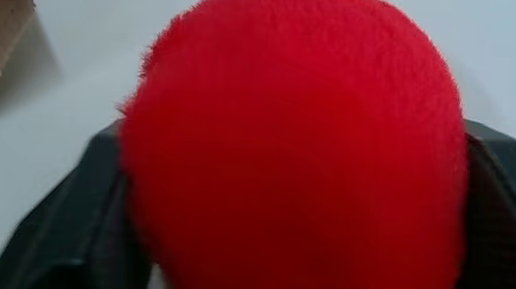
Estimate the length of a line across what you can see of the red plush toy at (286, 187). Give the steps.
Real size ≈ 4.9 cm
Endpoints: (133, 187), (465, 187)
Size in the image = 465 - 133 = 332 px
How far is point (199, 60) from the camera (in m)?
0.069
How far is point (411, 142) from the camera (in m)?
0.063
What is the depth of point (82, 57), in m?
0.109
